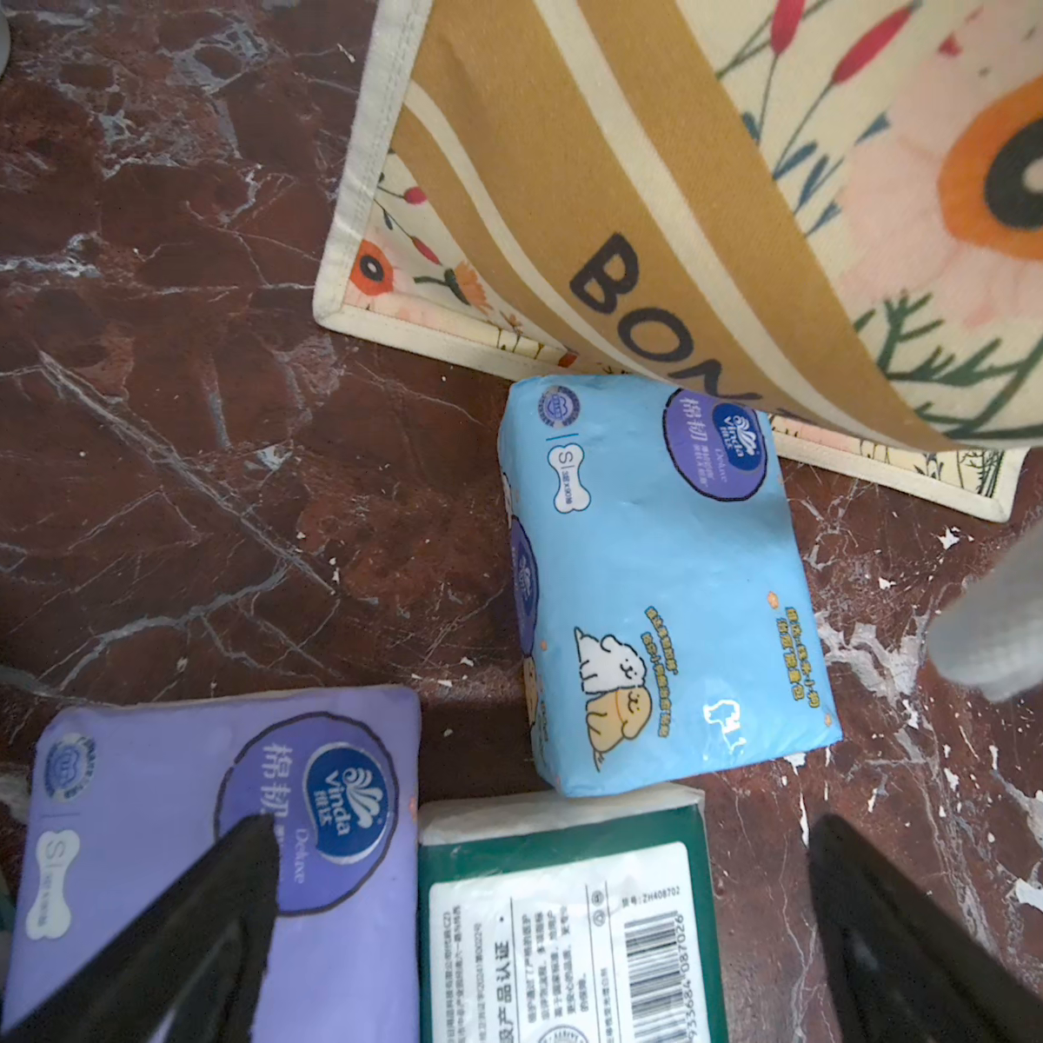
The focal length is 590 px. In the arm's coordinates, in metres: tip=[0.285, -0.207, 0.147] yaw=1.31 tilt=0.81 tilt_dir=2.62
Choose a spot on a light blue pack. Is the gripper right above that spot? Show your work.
Light blue pack: at (676, 682)
Going straight down, the gripper lands at: (454, 773)
Offset right in the picture ~ 0.063 m
Offset up in the picture ~ 0.029 m
Picture right, in the arm's axes = (cos(yaw), sin(yaw)) = (cos(1.31), sin(1.31)) = (0.258, 0.966)
Picture up, in the arm's axes = (-sin(yaw), cos(yaw)) = (-0.966, 0.258)
Move = offset right * picture right + offset up * picture up = 0.063 * (0.258, 0.966) + 0.029 * (-0.966, 0.258) = (-0.012, 0.068) m
New position = tip + move = (0.285, -0.207) + (-0.012, 0.068) = (0.273, -0.139) m
Distance to move = sqrt((-0.012)**2 + 0.068**2) = 0.069 m
Lined up (within 0.02 m)? 0.069 >= 0.02, so no
